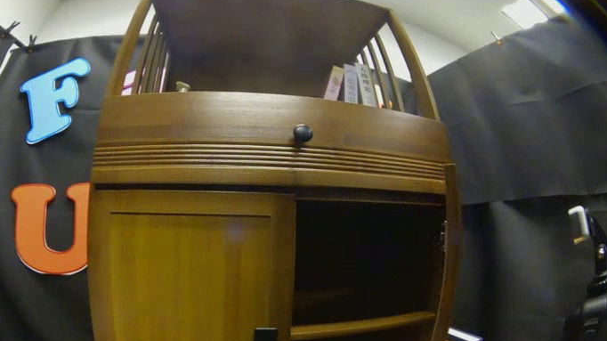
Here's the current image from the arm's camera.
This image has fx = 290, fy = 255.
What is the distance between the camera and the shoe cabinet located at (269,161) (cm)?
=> 34.8
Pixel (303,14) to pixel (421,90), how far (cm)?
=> 37.3
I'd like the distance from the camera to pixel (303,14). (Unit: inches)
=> 25.3
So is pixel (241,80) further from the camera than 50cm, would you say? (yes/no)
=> yes
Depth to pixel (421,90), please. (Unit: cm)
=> 50.7
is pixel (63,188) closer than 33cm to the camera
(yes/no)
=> no
